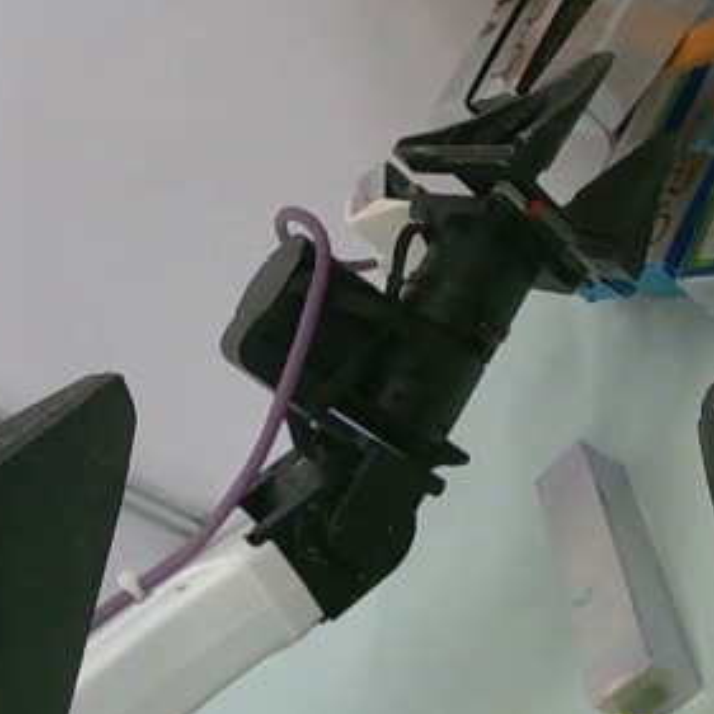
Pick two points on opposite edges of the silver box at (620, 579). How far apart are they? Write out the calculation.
Actual span ≈ 5.3 cm
Opposite edges: (569, 597), (660, 567)
Span in pixels = √((660 - 569)² + (597 - 567)²) = 96 px
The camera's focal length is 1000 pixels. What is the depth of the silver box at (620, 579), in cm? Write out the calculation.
Distance = focal length × actual span / span in pixels = 1000 × 5.3 / 96 = 55.2 cm
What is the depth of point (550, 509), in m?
0.607
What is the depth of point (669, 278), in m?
0.598
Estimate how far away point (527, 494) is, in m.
0.692
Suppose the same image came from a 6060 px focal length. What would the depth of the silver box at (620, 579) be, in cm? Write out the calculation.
Distance = focal length × actual span / span in pixels = 6060 × 5.3 / 96 = 334.6 cm
